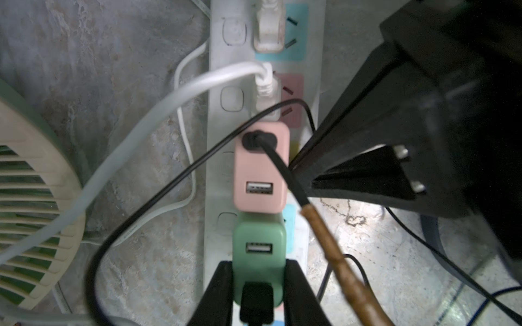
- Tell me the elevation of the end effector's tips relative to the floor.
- 67 mm
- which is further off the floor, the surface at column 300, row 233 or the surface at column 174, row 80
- The surface at column 300, row 233
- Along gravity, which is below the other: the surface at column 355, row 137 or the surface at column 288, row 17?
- The surface at column 288, row 17
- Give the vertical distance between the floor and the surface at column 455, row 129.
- 95 mm
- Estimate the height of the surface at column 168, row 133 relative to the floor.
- 0 mm
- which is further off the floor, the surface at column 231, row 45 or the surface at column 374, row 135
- The surface at column 374, row 135
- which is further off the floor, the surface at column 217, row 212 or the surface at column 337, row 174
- The surface at column 337, row 174
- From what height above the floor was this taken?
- 157 mm
